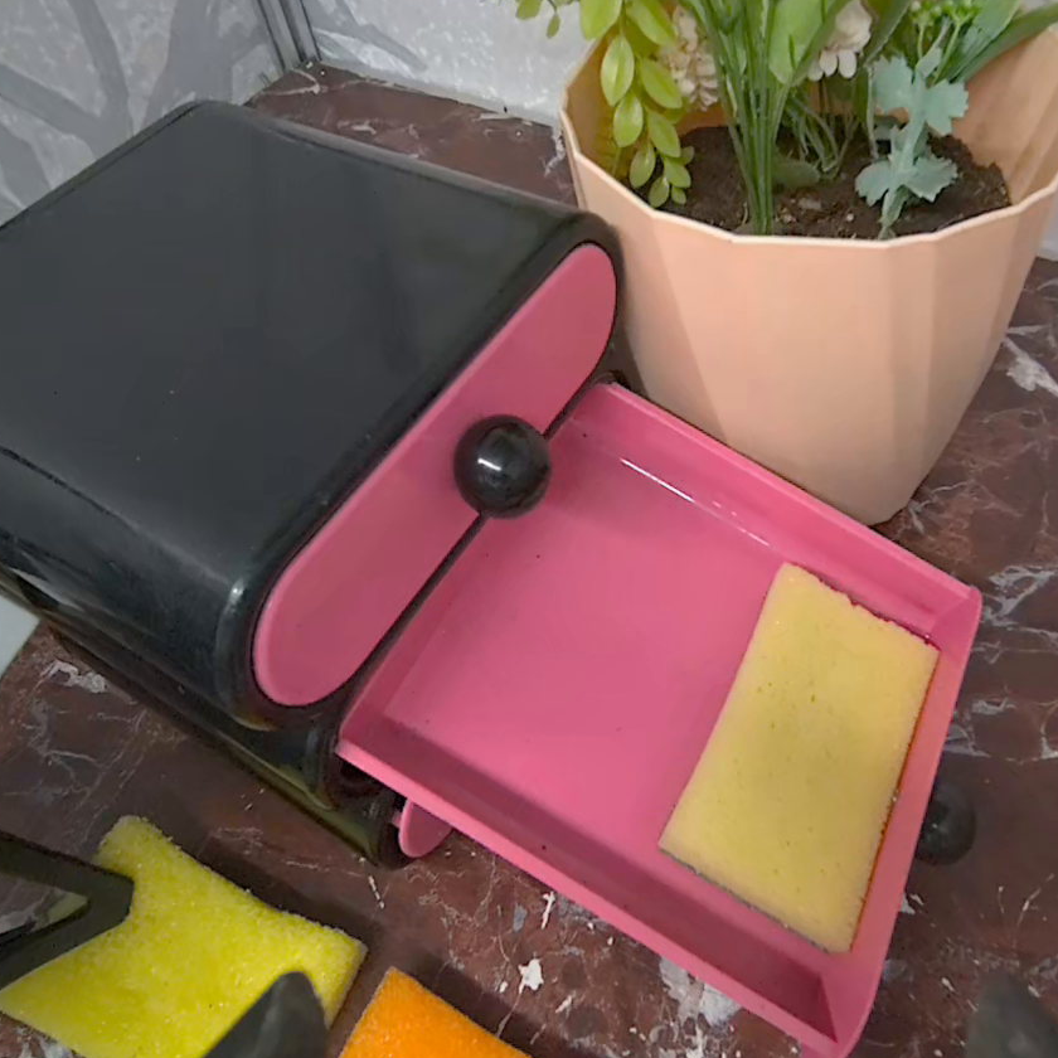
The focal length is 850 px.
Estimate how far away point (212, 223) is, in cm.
29.4
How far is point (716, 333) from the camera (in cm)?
31.0
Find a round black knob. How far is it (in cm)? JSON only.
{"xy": [503, 454], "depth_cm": 25.7}
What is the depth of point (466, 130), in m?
0.681
